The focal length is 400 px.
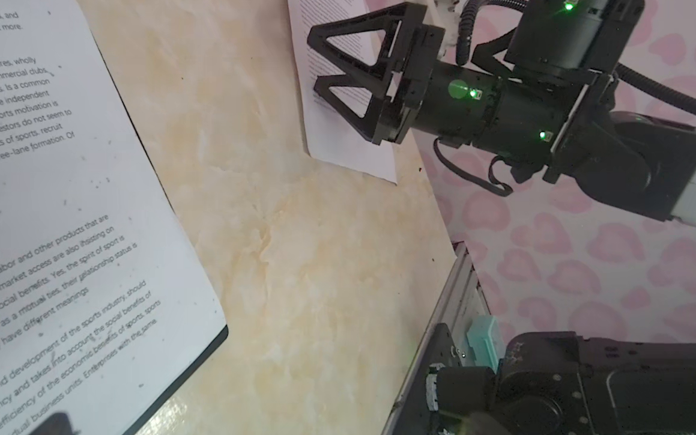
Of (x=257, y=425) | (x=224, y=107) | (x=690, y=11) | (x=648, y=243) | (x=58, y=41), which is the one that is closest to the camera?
(x=58, y=41)

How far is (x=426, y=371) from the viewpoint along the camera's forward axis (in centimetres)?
47.1

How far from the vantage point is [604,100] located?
0.337 meters

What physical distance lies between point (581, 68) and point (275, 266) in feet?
0.854

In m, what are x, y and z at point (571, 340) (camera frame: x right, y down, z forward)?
(0.195, 0.104, 0.421)

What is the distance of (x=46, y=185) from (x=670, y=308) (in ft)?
2.576

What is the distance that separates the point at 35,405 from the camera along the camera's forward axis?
0.489 feet

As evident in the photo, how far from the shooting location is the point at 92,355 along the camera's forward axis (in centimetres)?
17.4

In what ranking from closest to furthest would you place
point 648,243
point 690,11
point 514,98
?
point 514,98, point 690,11, point 648,243

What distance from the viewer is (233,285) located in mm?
264

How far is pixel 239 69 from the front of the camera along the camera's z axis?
12.50 inches

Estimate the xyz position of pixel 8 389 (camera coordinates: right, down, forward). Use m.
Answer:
(-0.138, 0.066, 0.142)

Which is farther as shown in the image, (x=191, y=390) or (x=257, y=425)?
(x=257, y=425)

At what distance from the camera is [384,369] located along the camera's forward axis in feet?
1.360

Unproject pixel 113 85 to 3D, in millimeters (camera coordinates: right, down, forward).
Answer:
(-136, -72, 210)

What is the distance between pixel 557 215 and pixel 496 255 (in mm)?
108

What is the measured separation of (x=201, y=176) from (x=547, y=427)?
1.147ft

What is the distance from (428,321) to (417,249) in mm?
85

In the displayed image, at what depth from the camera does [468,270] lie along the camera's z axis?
73.0 centimetres

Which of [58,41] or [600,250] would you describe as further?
[600,250]

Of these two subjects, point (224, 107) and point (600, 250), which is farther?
point (600, 250)

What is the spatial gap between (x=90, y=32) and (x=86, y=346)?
6.41 inches

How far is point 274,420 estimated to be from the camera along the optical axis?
0.270m
